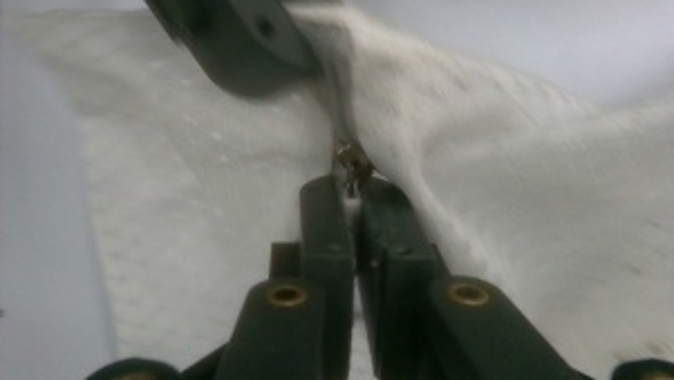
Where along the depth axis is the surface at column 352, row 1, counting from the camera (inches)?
9.6 inches
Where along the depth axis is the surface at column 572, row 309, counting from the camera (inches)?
7.2 inches
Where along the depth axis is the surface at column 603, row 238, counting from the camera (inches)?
7.6 inches
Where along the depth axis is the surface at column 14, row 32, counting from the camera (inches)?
8.4 inches
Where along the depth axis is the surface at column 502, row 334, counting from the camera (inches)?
2.5 inches
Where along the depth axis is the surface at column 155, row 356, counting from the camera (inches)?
6.5 inches
